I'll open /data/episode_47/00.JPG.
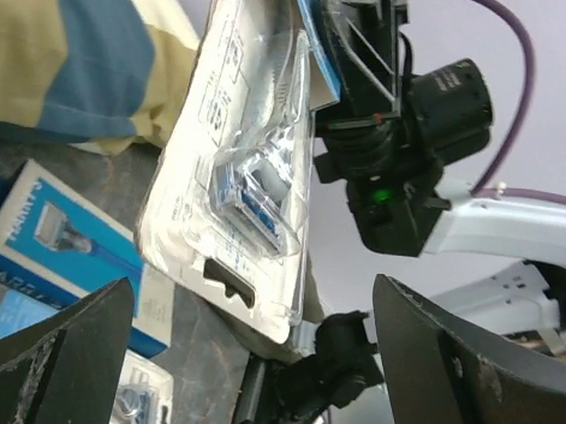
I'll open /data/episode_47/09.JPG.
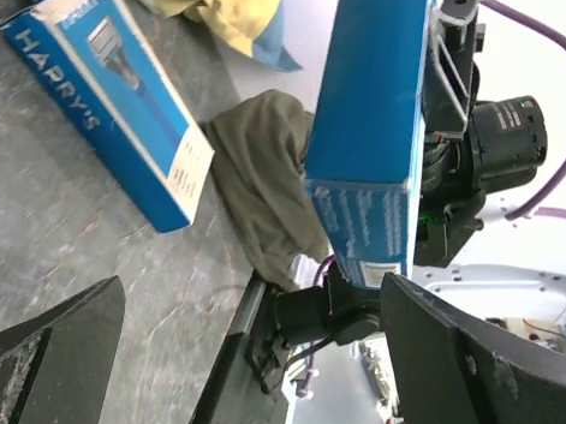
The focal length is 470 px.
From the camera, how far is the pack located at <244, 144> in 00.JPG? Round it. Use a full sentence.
From the lens, the pack located at <244, 144> in 00.JPG is about 6 inches away.

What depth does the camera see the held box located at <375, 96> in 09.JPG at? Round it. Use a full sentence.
From the lens, the held box located at <375, 96> in 09.JPG is about 7 inches away.

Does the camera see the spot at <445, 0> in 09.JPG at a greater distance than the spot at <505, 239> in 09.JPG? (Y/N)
N

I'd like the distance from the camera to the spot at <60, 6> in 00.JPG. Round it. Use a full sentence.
Measured from the camera, the spot at <60, 6> in 00.JPG is 14 inches away.

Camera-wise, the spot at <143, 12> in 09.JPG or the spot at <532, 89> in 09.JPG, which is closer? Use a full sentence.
Between the spot at <143, 12> in 09.JPG and the spot at <532, 89> in 09.JPG, the lens is nearest to the spot at <143, 12> in 09.JPG.

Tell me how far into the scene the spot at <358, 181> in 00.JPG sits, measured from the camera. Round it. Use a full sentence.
Looking through the camera, the spot at <358, 181> in 00.JPG is about 15 inches away.

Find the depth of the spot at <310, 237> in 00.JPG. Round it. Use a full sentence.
The camera's distance to the spot at <310, 237> in 00.JPG comes out to 34 inches.

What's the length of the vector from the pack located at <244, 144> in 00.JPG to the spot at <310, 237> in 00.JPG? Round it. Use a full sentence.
From the pack located at <244, 144> in 00.JPG to the spot at <310, 237> in 00.JPG it is 28 inches.

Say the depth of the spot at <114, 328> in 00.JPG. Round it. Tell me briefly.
The spot at <114, 328> in 00.JPG sits 5 inches from the camera.

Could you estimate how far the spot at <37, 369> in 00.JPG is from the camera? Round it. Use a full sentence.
Measured from the camera, the spot at <37, 369> in 00.JPG is 3 inches away.

